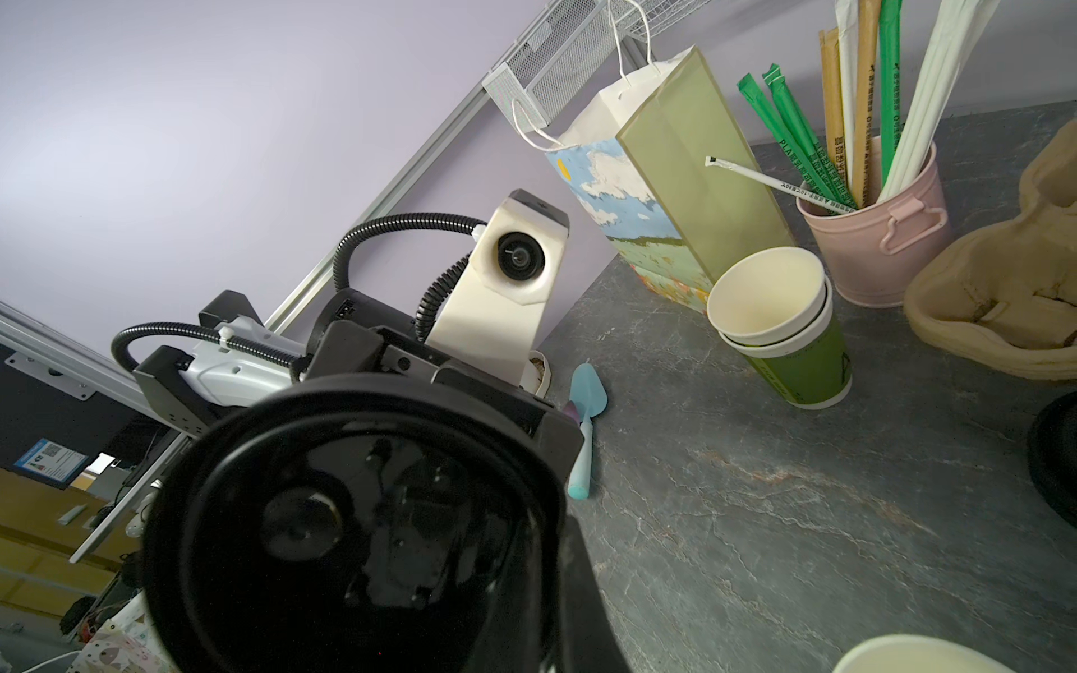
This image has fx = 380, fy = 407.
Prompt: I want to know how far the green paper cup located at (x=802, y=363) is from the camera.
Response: It's roughly 30.0 cm from the lens.

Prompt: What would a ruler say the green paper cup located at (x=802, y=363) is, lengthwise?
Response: Around 14.1 cm long.

